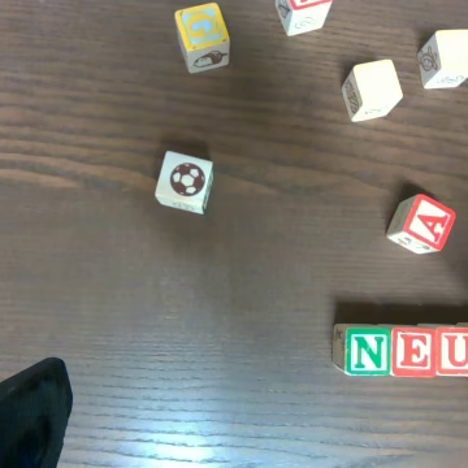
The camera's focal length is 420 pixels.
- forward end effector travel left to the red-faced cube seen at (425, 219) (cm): 18.4
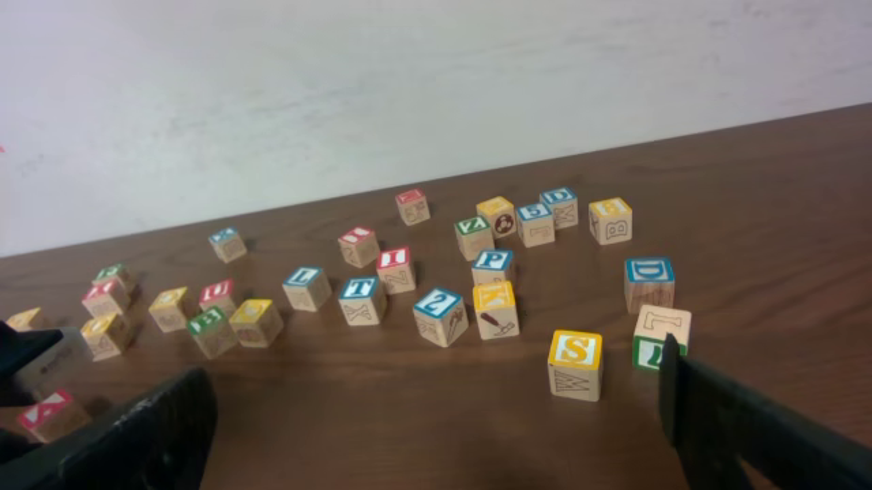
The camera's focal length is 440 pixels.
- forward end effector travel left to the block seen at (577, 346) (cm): 15.1
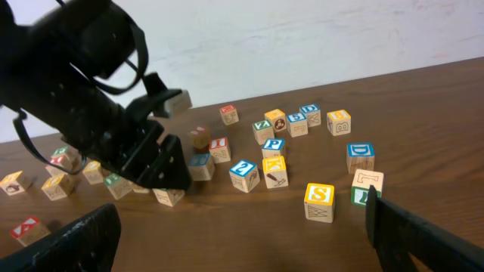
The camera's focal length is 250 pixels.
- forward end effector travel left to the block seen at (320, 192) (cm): 15.1
